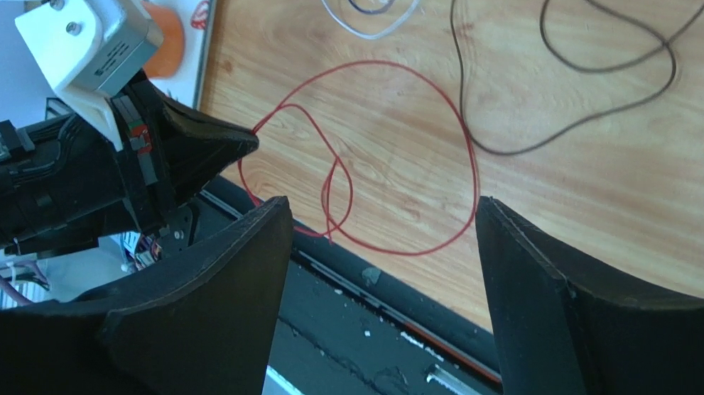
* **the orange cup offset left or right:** Left: 9.5 inches
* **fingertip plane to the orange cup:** 12.3 inches
